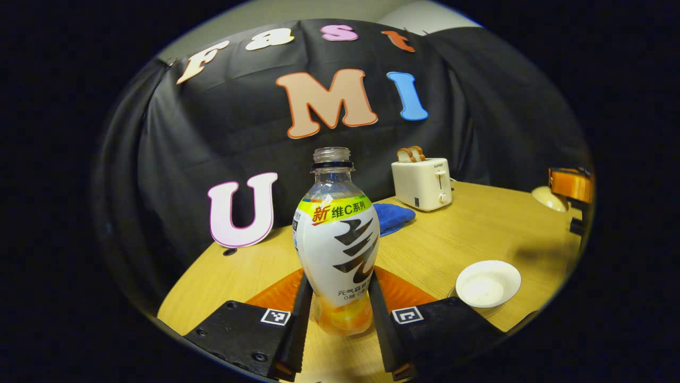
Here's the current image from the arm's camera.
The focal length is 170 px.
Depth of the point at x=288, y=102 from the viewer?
approximately 56.2 cm
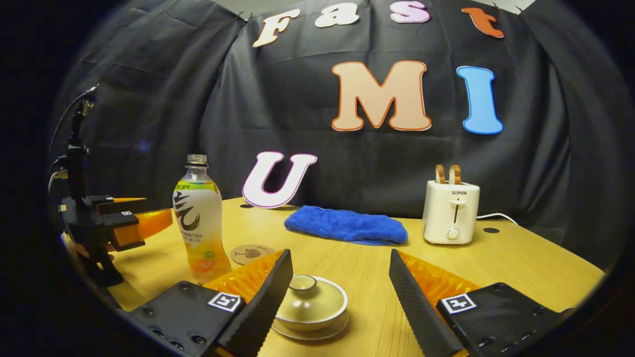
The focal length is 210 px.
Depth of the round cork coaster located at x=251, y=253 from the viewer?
approximately 37.8 cm
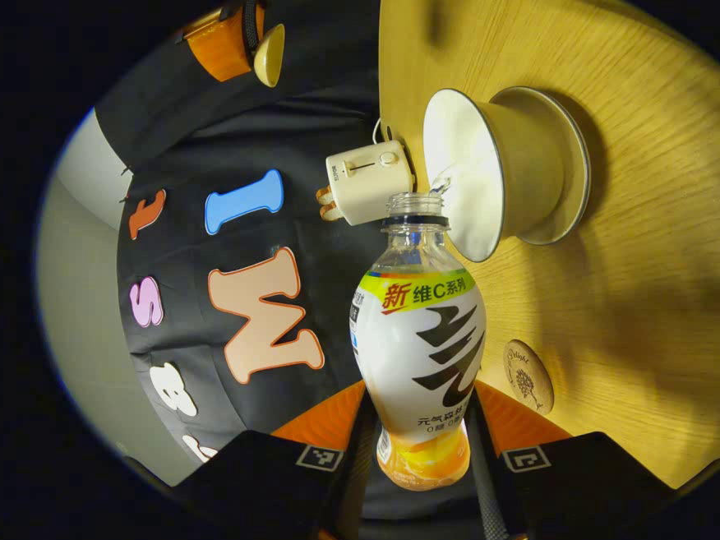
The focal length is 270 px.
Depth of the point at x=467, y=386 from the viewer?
approximately 9.0 cm
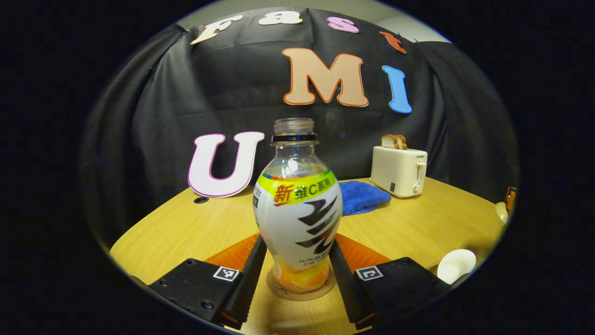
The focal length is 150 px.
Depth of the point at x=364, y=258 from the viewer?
approximately 8.6 cm
